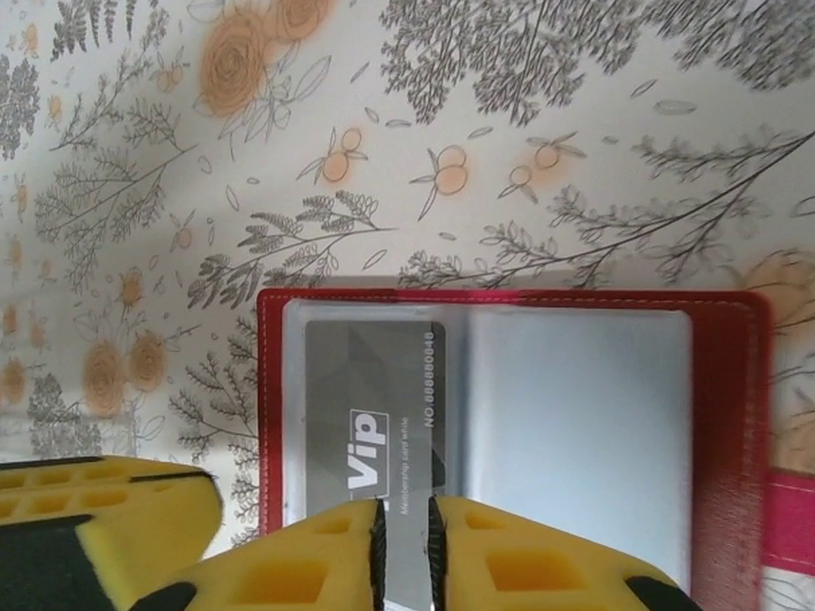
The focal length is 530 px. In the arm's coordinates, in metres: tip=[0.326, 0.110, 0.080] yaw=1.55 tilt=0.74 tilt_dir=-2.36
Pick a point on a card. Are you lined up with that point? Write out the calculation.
Card: pixel (372, 404)
Spot straight below the gripper: (523, 461)
Error right in the picture ≈ -0.045 m
Error up in the picture ≈ 0.014 m
Picture right, in the arm's axes = (cos(yaw), sin(yaw)) = (cos(1.55), sin(1.55)) = (0.021, 1.000)
Picture up, in the arm's axes = (-sin(yaw), cos(yaw)) = (-1.000, 0.021)
Move = error right × picture right + error up × picture up = -0.045 × (0.021, 1.000) + 0.014 × (-1.000, 0.021) = (-0.015, -0.045) m
Target = tip + move = (0.326, 0.110) + (-0.015, -0.045) = (0.311, 0.065) m
Length of the move = √((-0.015)² + (-0.045)²) = 0.047 m
Lined up (within 0.02 m)? 0.047 ≥ 0.02, so no
